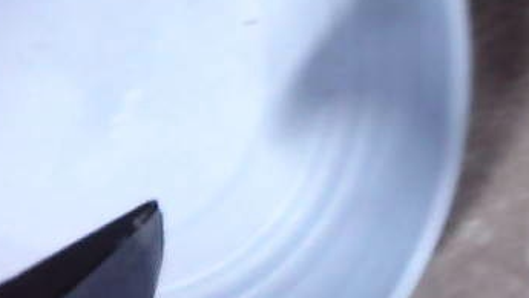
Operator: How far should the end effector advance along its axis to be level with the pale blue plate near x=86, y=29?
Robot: Around 48 mm.
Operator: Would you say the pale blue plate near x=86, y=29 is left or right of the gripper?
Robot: Left.
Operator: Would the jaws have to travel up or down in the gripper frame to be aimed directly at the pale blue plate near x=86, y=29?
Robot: Up.
